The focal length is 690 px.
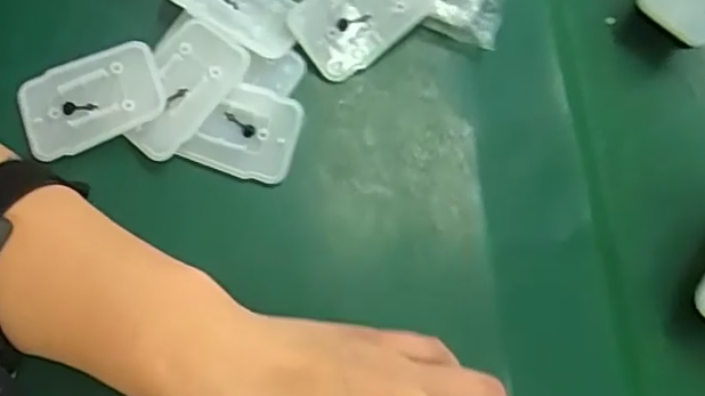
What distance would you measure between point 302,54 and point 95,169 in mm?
117

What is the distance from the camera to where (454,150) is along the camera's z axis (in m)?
0.353

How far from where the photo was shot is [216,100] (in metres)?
0.323

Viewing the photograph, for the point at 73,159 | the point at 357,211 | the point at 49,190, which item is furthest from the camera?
the point at 357,211

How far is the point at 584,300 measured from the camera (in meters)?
0.362

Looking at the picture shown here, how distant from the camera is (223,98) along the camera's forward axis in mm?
324

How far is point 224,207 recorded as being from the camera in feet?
1.068

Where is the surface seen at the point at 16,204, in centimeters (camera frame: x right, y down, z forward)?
(-12.8, 0.3, 24.4)

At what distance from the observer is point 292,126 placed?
1.096ft

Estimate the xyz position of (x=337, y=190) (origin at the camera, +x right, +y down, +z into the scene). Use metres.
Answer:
(-0.009, -0.004, 0.335)

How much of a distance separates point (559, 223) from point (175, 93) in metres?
0.190

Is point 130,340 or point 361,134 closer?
point 130,340

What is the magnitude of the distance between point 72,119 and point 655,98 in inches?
11.66

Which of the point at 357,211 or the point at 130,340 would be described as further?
the point at 357,211

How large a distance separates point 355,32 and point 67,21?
0.153m

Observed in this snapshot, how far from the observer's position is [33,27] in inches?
13.59

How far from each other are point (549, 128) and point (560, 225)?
48 mm

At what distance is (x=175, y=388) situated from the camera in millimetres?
234

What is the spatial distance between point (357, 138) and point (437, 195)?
0.046 metres

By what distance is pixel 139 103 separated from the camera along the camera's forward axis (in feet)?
1.021

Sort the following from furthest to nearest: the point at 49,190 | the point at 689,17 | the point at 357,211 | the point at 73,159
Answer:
1. the point at 689,17
2. the point at 357,211
3. the point at 73,159
4. the point at 49,190

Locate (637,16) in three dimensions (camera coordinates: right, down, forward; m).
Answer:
(0.142, -0.095, 0.396)
